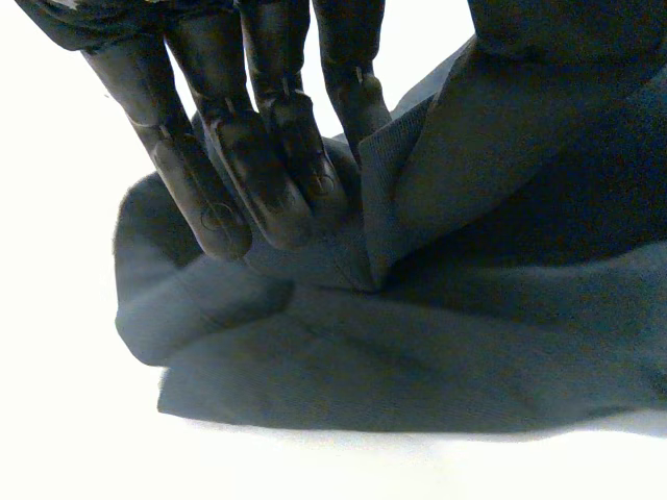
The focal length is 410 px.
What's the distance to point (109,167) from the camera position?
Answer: Around 499 mm
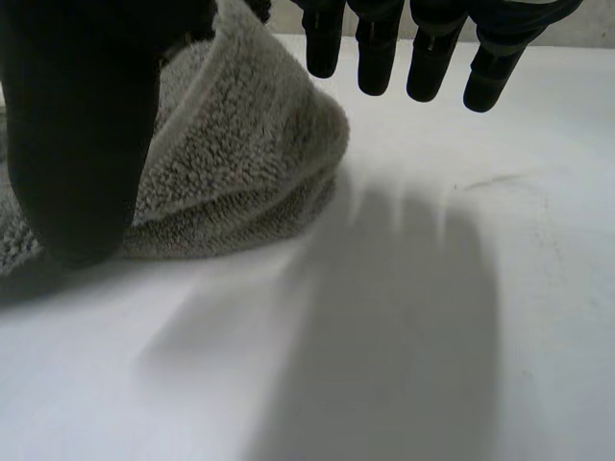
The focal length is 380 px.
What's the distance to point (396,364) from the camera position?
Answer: Around 139 mm
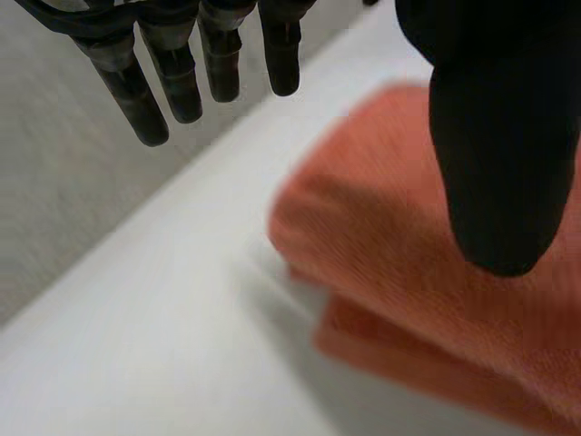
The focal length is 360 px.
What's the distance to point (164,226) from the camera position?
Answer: Around 488 mm
